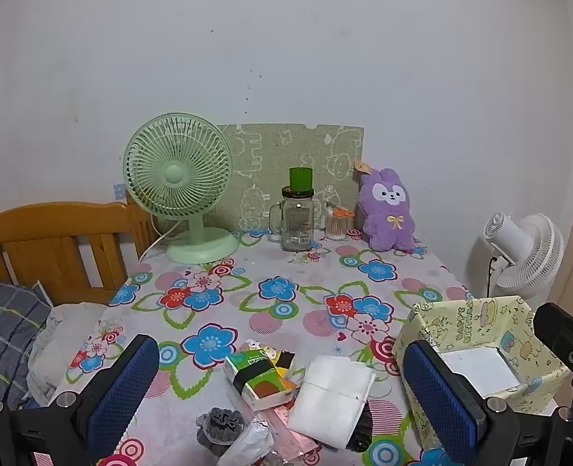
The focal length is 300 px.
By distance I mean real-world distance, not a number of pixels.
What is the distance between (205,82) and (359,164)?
1.450 ft

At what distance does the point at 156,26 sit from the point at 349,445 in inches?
35.61

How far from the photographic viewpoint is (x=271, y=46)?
621mm

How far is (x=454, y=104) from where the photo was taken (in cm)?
69.3

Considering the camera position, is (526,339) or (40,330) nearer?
(526,339)

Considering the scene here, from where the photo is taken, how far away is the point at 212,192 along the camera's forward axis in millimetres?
550

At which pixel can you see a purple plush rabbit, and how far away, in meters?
(389, 215), 0.671 meters

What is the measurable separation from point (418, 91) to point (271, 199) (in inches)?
19.88

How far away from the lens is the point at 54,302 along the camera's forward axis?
2.591 feet

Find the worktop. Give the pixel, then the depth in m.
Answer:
[291,287], 0.538 m

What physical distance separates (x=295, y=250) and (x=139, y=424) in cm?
49.2

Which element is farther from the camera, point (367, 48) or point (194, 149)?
point (367, 48)

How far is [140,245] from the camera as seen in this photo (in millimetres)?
746

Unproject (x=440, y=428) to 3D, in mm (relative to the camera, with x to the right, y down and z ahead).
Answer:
(49, 60, 68)

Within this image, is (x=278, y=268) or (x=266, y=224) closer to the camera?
(x=278, y=268)

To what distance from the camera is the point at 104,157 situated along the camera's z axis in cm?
68.0

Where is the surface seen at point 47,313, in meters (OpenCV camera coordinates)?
(-0.750, 0.238, 0.673)

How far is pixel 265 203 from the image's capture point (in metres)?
0.776

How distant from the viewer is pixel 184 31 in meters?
0.582

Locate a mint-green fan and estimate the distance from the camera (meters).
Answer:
(181, 187), 0.514 meters
